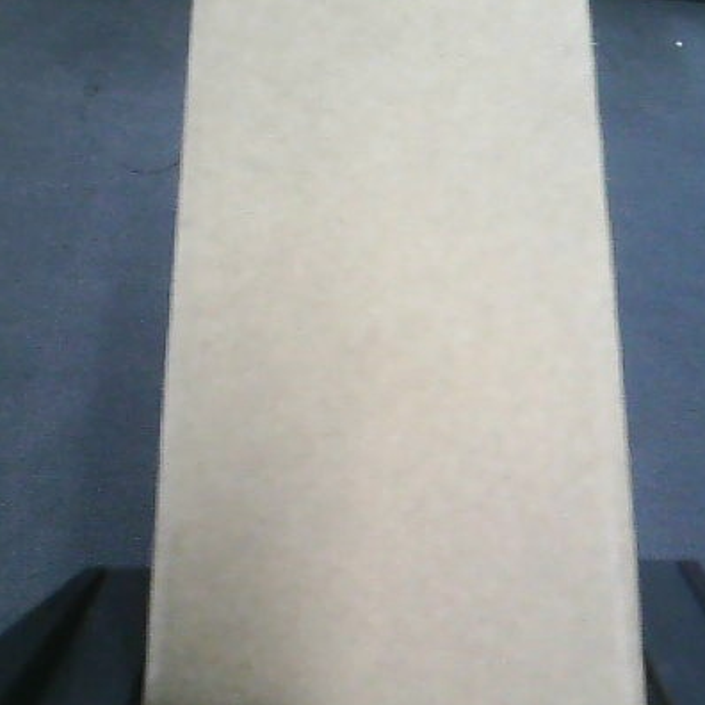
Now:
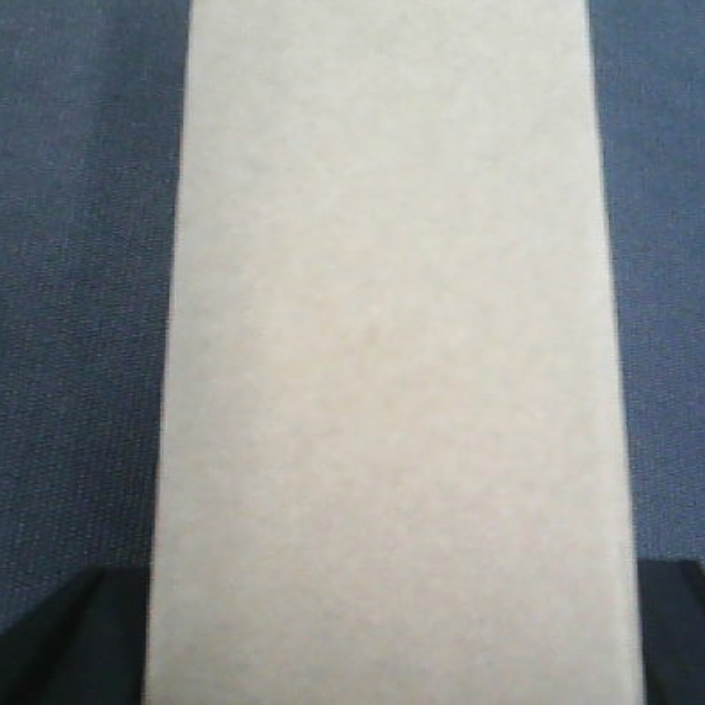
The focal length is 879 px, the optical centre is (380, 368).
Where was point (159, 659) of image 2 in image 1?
moved
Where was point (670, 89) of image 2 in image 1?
[686, 304]
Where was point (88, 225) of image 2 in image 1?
hidden
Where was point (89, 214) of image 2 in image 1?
hidden
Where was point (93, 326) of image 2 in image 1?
hidden
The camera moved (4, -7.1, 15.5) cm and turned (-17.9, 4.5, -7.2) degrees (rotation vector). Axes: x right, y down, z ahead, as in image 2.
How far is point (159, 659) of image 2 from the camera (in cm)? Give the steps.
Match in image 1: it moved, so can't triangulate
Depth: about 7.9 cm
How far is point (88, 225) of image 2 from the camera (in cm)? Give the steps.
Match in image 1: hidden, so can't triangulate
Depth: about 30.0 cm
